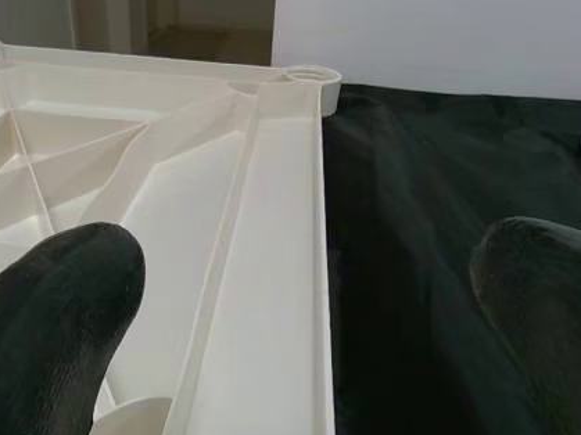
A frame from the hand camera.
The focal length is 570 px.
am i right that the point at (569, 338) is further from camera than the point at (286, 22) Nope.
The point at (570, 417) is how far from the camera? Roughly 7.4 cm.
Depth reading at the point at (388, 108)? Roughly 56.2 cm.
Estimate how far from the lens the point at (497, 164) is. Roughly 46.9 cm.
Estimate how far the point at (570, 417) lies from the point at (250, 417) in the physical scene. Roughly 12.9 cm.
